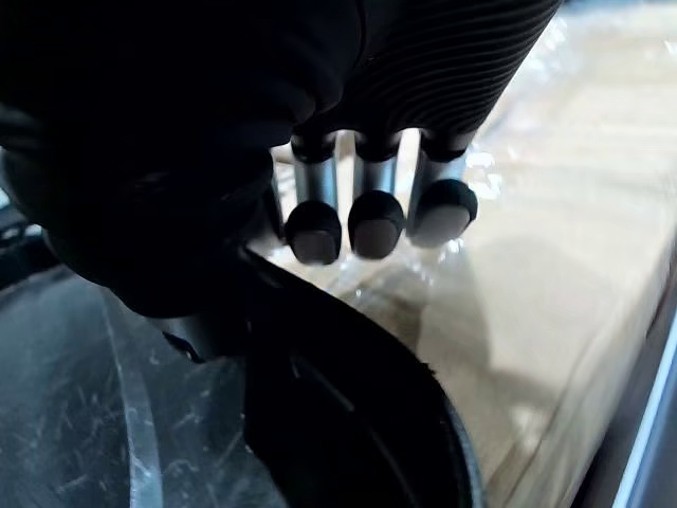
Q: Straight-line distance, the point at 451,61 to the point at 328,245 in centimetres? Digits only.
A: 6.7
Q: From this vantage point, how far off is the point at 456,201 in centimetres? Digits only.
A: 10.6
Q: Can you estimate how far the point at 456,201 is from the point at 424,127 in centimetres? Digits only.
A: 2.7
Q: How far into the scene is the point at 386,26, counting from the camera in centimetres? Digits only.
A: 6.0
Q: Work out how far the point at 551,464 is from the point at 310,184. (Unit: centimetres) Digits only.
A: 13.1
